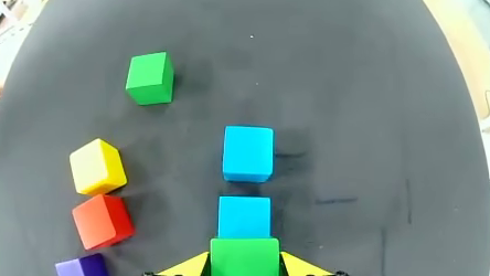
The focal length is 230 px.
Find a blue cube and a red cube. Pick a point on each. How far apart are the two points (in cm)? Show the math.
Blue cube: at (247, 162), depth ≈ 13.9 cm
Red cube: at (103, 220), depth ≈ 12.5 cm
Difference across the image ≈ 10.0 cm
Depth difference = 13.9 − 12.5 = 1.4 cm
Total distance = √(difference across the image² + depth difference²) = √(10.0² + 1.4²) = 10.1 cm
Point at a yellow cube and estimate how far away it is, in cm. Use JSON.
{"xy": [97, 168], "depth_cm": 13.1}
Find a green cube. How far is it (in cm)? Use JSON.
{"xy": [244, 264], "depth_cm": 9.5}
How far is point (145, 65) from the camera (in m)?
0.15
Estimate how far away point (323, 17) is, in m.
0.21
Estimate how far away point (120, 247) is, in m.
0.15
